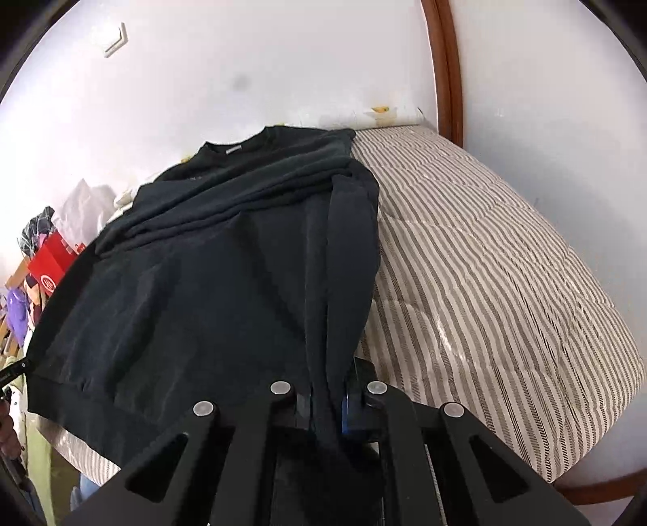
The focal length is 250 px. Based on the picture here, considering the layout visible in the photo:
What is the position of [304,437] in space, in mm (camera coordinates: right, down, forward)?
(-7, 51, 68)

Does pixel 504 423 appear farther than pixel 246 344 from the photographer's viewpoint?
No

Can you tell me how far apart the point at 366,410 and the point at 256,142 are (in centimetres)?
56.1

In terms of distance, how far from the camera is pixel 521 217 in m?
0.206

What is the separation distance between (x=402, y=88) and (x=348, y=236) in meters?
0.537

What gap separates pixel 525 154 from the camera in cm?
32.1

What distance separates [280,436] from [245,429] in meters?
0.014

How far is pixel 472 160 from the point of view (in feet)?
1.053

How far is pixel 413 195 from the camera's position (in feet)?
0.849

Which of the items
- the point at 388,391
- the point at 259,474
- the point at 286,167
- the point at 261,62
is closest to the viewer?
the point at 259,474

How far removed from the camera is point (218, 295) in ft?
0.673

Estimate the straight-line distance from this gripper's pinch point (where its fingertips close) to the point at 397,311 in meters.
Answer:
0.062

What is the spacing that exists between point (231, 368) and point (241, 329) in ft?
0.104

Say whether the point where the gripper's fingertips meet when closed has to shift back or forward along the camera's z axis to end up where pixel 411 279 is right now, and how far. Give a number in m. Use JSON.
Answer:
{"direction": "forward", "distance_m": 0.053}

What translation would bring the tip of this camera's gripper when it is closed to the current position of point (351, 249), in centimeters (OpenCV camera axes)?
(1.4, -5.3, 2.8)

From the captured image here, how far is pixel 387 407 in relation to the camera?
0.072 meters

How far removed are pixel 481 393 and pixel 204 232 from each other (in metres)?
0.322

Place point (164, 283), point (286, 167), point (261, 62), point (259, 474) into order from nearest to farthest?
point (259, 474)
point (164, 283)
point (286, 167)
point (261, 62)

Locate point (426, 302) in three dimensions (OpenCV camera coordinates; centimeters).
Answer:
(7.0, 1.9, 16.6)

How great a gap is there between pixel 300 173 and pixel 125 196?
624 millimetres

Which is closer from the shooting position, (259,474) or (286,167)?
(259,474)

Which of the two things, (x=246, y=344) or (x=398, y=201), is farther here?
(x=398, y=201)

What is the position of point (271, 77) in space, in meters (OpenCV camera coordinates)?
(-0.126, -0.454, 0.437)

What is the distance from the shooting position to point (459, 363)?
134 mm

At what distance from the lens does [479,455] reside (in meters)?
0.050

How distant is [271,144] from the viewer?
1.593 feet

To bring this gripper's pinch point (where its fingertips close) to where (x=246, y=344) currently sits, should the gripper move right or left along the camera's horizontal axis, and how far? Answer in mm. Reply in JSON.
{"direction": "left", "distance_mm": 58}
